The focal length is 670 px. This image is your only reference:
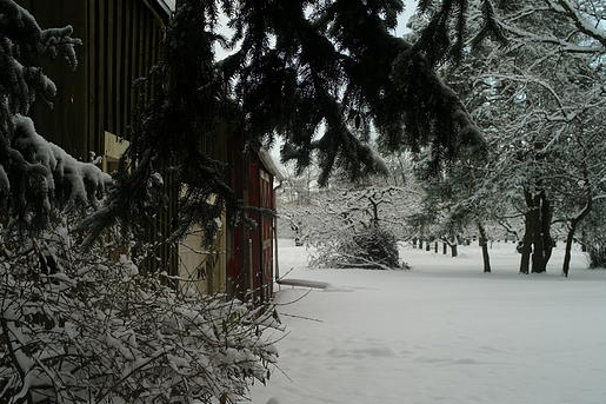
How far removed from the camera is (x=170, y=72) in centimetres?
334

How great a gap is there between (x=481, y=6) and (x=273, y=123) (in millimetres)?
1186

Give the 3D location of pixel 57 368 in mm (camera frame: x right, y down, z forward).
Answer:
(-1388, 935, 3674)

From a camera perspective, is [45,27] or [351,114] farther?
[45,27]

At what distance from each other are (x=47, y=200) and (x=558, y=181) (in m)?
24.8

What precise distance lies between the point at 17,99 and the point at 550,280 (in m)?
24.4

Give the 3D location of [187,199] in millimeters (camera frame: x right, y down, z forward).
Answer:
(-599, -11, 3465)

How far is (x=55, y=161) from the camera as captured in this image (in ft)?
8.60

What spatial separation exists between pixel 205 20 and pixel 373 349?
268 inches

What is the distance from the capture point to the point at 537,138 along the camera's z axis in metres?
15.8

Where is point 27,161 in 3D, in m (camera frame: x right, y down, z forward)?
(-0.97, -0.14, 2.34)

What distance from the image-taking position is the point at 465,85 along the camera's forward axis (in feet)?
54.0

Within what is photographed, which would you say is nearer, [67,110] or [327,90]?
[327,90]

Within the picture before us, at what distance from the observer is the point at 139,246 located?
178 inches

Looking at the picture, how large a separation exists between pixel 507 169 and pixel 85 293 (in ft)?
69.5

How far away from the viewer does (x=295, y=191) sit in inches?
1787

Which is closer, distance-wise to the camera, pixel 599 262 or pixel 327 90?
pixel 327 90

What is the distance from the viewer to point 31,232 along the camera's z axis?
7.75 ft

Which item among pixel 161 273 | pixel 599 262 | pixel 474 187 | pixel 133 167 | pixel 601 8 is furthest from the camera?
pixel 599 262

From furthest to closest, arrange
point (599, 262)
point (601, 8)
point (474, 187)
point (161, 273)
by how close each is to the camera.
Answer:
1. point (599, 262)
2. point (474, 187)
3. point (601, 8)
4. point (161, 273)

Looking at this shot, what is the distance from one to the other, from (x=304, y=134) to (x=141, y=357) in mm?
1553

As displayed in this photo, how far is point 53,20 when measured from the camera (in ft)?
14.5

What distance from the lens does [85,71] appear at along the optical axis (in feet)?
14.9
